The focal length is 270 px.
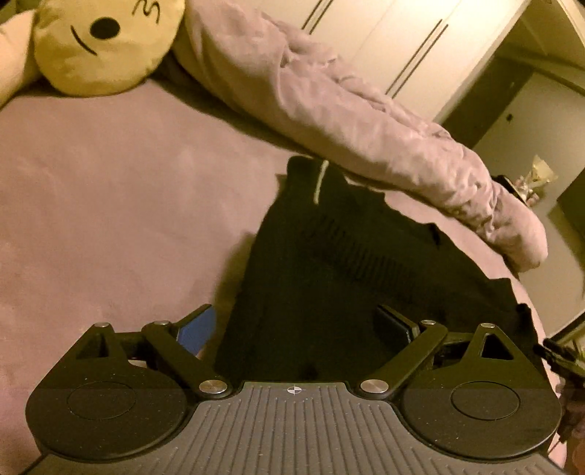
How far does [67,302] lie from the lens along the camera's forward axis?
0.445 ft

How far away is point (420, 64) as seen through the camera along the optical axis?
1597mm

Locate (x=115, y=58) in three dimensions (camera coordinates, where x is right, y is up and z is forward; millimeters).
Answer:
(-258, 268, 268)

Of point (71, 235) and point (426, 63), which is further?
point (426, 63)

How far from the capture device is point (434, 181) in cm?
54.8

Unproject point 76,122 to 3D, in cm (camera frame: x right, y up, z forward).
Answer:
(-26.9, 15.1, 23.8)

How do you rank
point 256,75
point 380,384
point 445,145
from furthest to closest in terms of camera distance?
point 445,145 → point 256,75 → point 380,384

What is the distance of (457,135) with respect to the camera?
3059 millimetres

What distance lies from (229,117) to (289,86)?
11.2 centimetres

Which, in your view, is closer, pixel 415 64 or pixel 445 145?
pixel 445 145

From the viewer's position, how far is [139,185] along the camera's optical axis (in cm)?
23.6

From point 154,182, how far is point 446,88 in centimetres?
231.2

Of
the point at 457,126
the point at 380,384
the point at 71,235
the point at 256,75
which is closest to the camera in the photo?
the point at 380,384

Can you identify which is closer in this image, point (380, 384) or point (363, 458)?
point (363, 458)

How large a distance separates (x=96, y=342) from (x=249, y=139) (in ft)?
1.23

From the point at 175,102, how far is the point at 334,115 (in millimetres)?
265

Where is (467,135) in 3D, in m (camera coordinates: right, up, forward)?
(2.289, 1.408, 2.858)

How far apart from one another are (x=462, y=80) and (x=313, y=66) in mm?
1831

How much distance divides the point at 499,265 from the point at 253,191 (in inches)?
28.48

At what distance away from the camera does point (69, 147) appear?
0.21 metres

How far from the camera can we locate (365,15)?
139.0 cm

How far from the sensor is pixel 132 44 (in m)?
0.28

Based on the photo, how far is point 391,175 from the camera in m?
0.51
